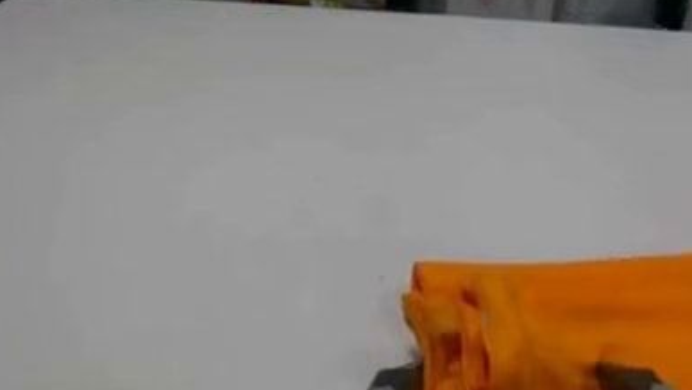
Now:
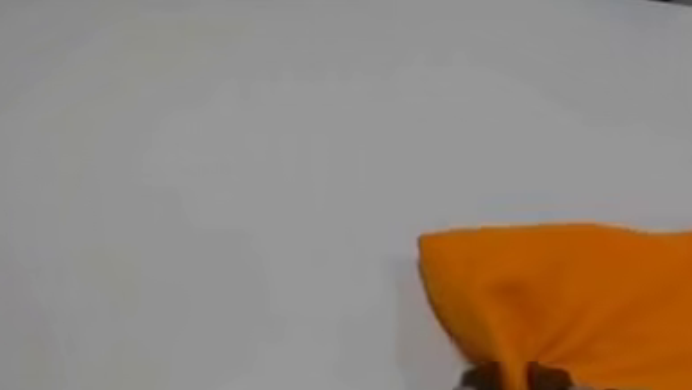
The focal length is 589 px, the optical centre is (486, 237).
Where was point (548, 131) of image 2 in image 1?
[449, 139]
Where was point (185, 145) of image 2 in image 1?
[87, 164]
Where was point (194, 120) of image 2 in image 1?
[103, 145]
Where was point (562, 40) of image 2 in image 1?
[492, 64]
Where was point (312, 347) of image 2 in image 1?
[143, 322]
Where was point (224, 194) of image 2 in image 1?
[109, 201]
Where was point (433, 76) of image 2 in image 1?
[348, 100]
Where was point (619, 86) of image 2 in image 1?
[540, 99]
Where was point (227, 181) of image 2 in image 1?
[116, 191]
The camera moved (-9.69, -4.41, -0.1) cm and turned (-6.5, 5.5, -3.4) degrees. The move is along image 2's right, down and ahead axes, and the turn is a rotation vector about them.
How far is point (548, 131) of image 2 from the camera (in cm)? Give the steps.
Match in image 1: (449, 139)
Lens distortion: small
Corrected for the turn = (449, 139) rotated by (6.5, -5.5, 3.4) degrees = (398, 63)
Parallax in x = 398 - 548 = -150 px
Pixels from centre = 398 - 486 = -88 px
Depth = (focal length · move right - pixels from centre · move ahead) / parallax = (589 · (-9.69) - (-88) · (-0.1)) / (-150) = (-5707.41 - 8.8) / (-150) = -5716.21 / (-150) = 38.1 cm
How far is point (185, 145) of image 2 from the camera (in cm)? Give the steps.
Match in image 1: (87, 164)
Lens distortion: small
Corrected for the turn = (87, 164) rotated by (6.5, -5.5, 3.4) degrees = (-5, 59)
Parallax in x = -5 - 185 = -190 px
Pixels from centre = -5 - 486 = -491 px
Depth = (focal length · move right - pixels from centre · move ahead) / parallax = (589 · (-9.69) - (-491) · (-0.1)) / (-190) = (-5707.41 - 49.1) / (-190) = -5756.51 / (-190) = 30.3 cm
